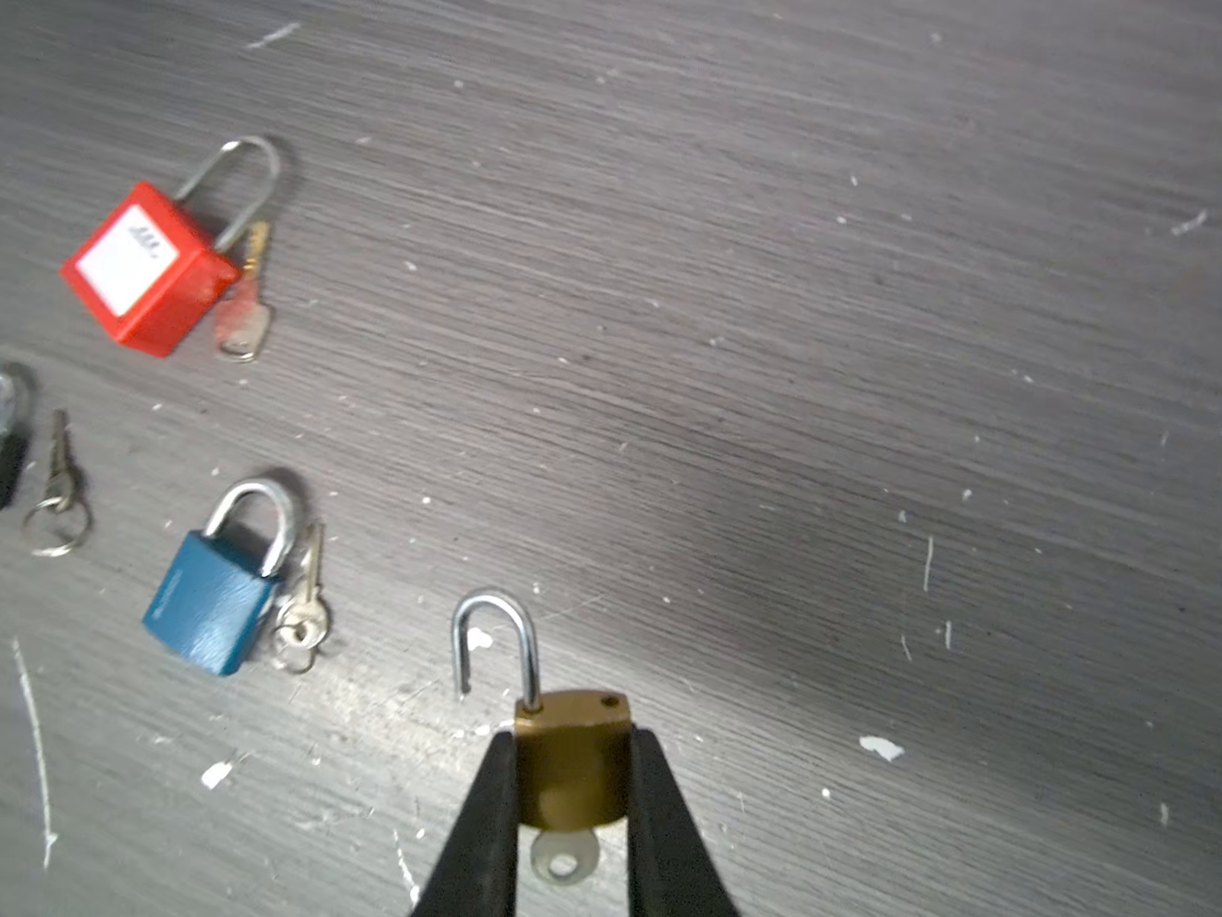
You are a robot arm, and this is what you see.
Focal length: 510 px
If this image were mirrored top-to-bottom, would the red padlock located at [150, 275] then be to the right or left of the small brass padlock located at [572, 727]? left
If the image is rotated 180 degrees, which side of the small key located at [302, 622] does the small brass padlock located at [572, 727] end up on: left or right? left
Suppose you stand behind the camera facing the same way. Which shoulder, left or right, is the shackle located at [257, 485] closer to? left
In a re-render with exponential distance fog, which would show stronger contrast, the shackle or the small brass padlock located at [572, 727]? the small brass padlock
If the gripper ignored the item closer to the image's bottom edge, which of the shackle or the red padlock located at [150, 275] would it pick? the red padlock
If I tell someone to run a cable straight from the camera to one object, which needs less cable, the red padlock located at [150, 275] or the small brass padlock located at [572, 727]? the small brass padlock
